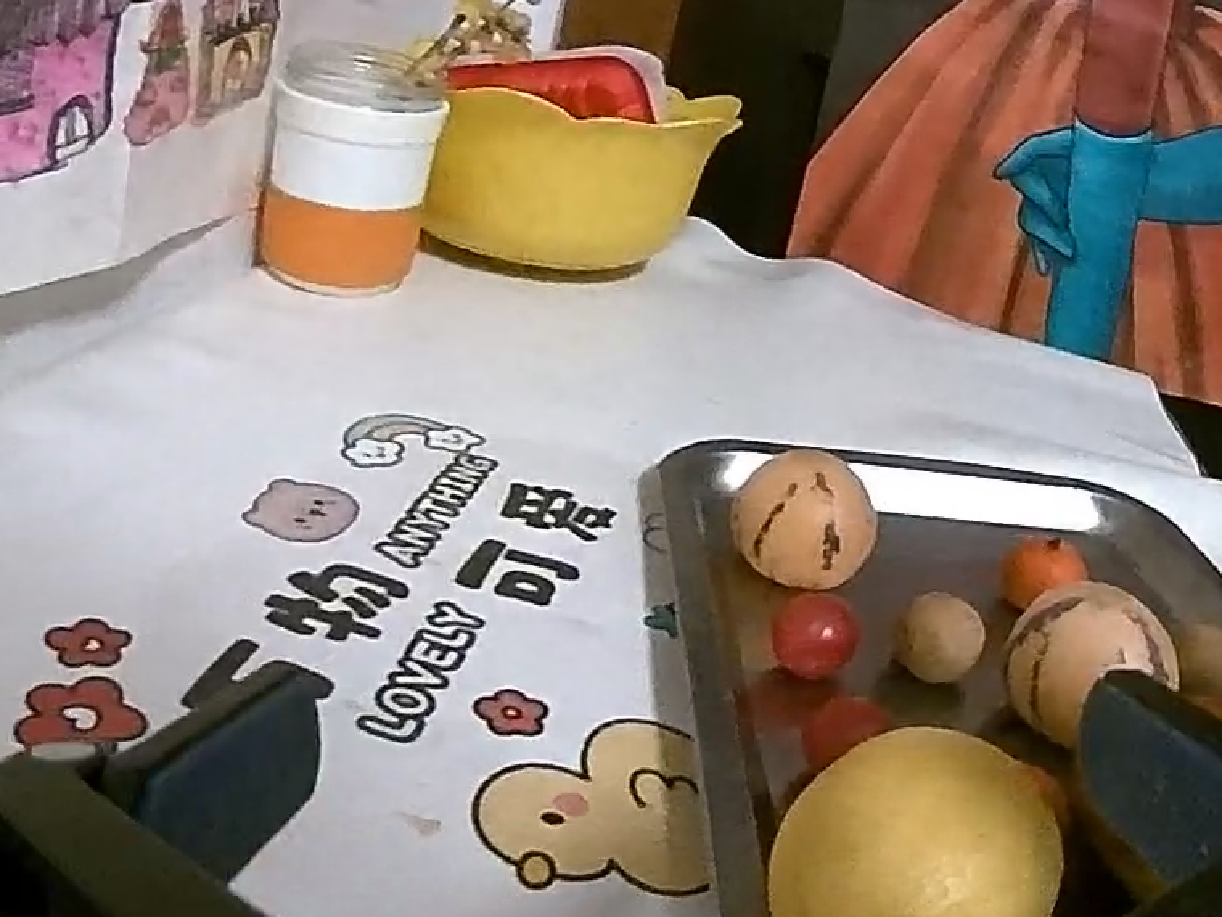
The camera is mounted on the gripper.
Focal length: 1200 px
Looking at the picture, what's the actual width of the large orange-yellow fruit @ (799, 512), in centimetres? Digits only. 4.5
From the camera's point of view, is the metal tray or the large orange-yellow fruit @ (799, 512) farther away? metal tray
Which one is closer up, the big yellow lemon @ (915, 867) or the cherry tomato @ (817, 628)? big yellow lemon
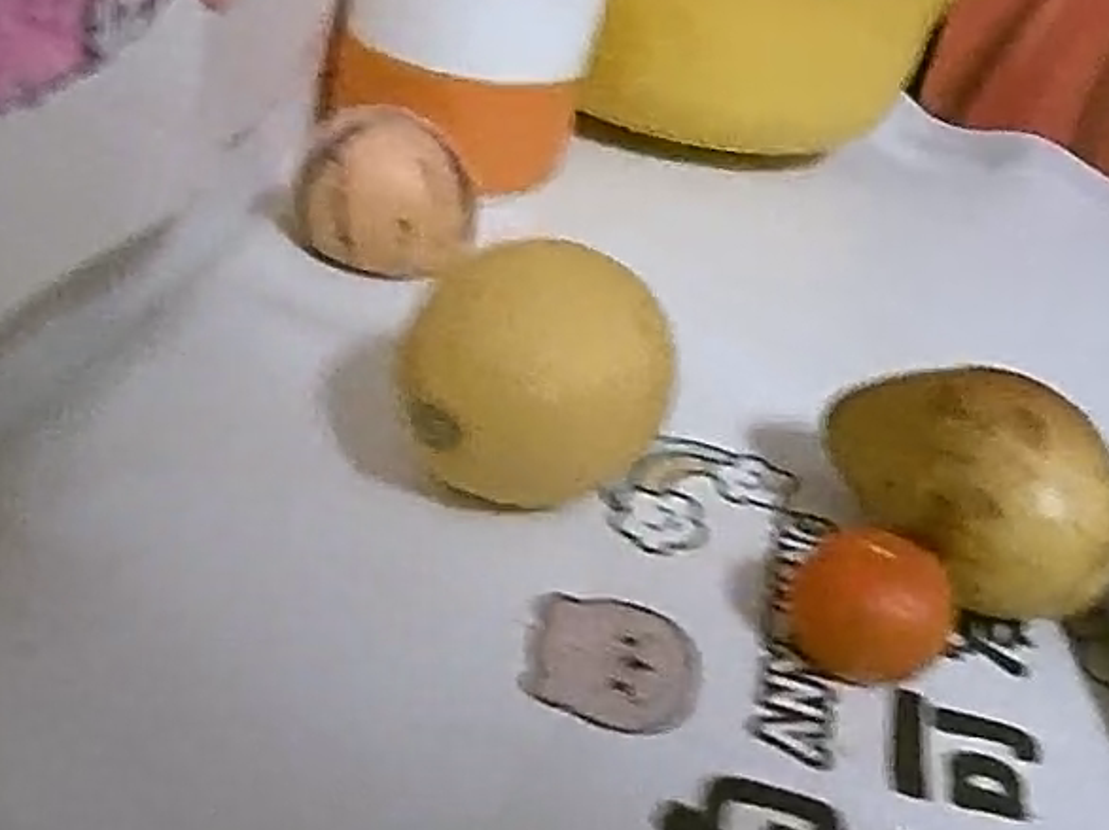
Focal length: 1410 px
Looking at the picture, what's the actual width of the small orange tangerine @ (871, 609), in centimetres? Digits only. 3.2
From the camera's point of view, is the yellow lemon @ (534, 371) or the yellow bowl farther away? yellow bowl
